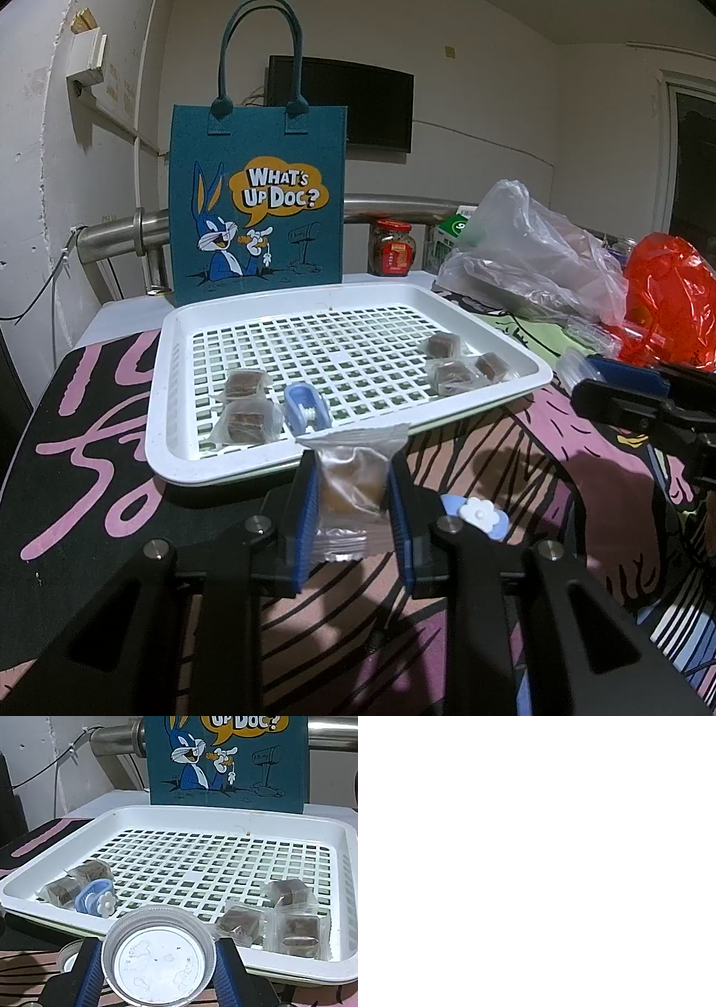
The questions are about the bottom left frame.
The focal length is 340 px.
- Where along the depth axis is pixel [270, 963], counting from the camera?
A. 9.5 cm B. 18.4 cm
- B
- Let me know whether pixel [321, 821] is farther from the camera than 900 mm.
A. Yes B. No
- B
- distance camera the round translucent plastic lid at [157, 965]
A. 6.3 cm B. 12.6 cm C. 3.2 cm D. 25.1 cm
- B
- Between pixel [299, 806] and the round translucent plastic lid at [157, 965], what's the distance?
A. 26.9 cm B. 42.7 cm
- B
